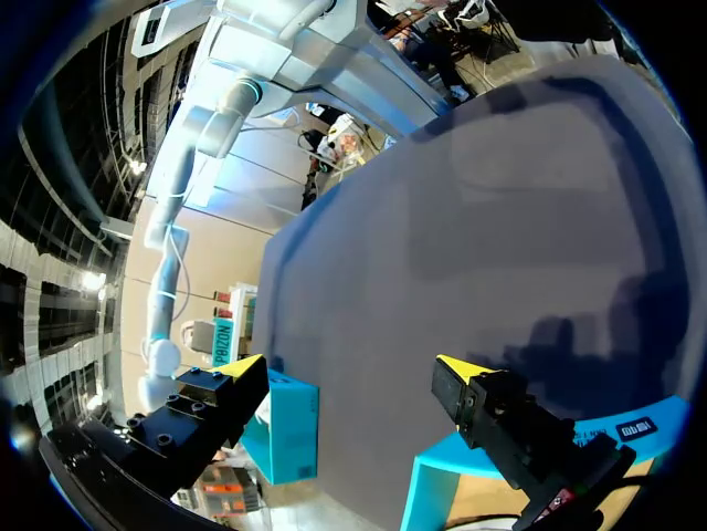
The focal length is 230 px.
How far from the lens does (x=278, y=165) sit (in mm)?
2592

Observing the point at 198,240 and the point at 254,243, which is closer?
the point at 198,240

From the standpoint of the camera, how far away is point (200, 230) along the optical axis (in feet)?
6.327

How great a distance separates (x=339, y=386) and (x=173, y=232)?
0.690 meters

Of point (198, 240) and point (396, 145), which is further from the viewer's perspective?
point (198, 240)

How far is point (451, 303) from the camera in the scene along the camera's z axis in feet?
1.171

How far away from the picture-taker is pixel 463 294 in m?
0.343

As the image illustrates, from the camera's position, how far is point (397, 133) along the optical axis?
33.21 inches

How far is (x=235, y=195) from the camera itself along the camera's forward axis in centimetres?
218.8

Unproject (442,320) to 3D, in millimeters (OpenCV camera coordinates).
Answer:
(151, 82, 361)

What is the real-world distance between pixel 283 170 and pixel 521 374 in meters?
2.969

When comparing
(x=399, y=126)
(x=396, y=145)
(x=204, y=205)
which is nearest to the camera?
(x=396, y=145)

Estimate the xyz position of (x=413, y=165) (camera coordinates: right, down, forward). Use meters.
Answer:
(0.146, -0.247, 0.495)

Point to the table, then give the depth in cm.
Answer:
[497, 221], 31.7 cm

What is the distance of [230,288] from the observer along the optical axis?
205.3 centimetres

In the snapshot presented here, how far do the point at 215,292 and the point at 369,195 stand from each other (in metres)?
1.889

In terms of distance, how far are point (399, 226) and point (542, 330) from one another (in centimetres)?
35.2

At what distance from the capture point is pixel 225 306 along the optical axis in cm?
197.2
